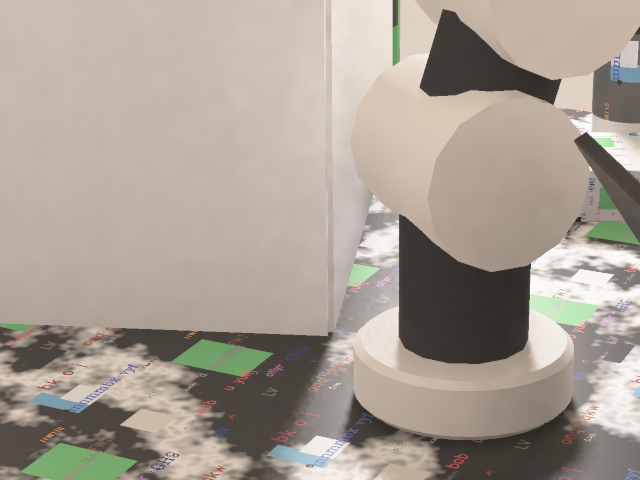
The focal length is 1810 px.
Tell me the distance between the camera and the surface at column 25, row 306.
I'd estimate 112.4 centimeters.
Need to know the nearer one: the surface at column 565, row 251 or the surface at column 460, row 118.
The surface at column 460, row 118 is closer to the camera.
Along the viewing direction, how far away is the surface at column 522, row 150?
92.9 centimeters.
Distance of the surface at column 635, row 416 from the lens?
Around 99.8 centimeters.
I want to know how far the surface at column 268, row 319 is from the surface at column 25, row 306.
Best guess: 15.3 centimeters.
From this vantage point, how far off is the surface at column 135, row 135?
Around 107.5 centimeters.
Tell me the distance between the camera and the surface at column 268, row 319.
110.7 centimeters, roughly.
